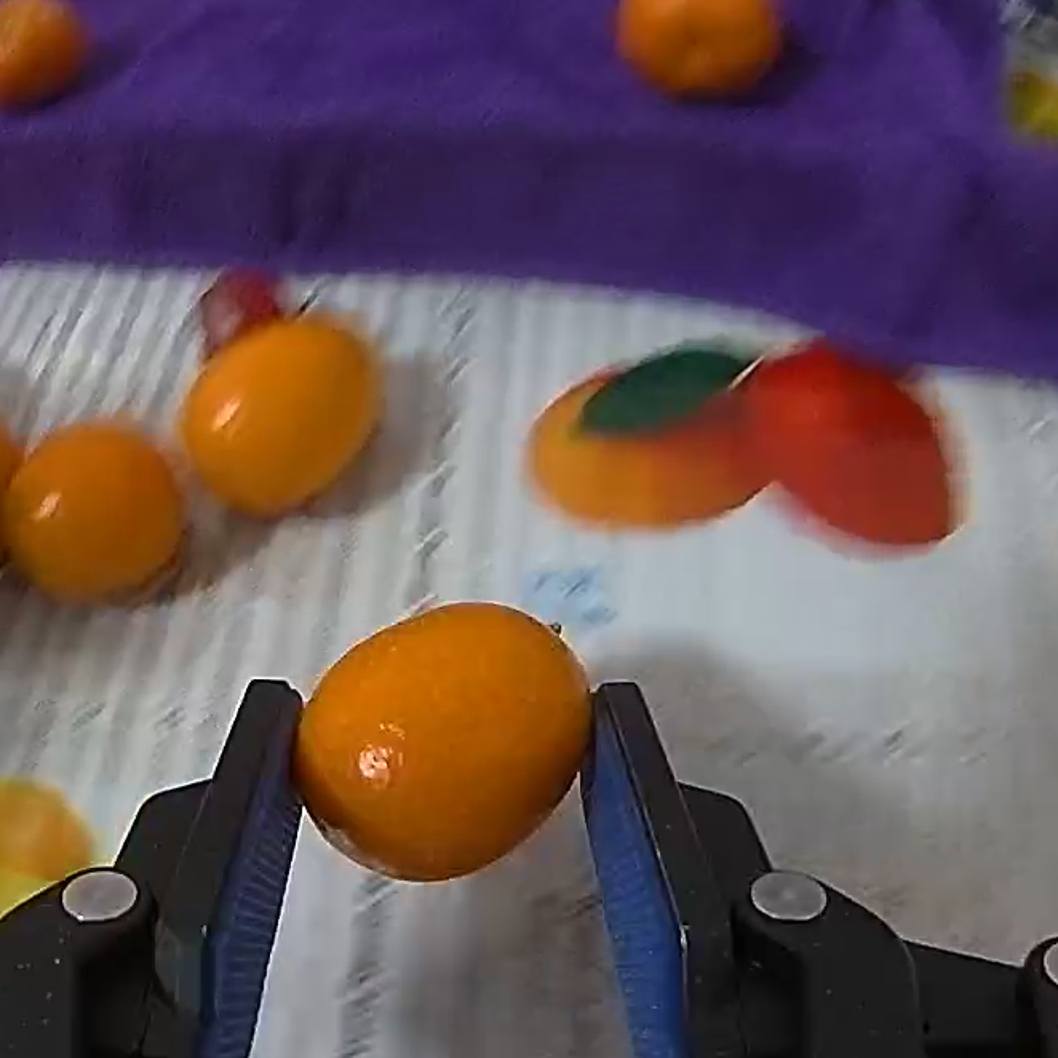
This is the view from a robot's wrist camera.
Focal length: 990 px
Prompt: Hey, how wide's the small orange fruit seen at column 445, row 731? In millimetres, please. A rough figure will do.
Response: Maybe 35 mm.

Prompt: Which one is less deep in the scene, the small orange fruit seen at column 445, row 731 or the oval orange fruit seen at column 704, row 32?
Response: It's the small orange fruit.

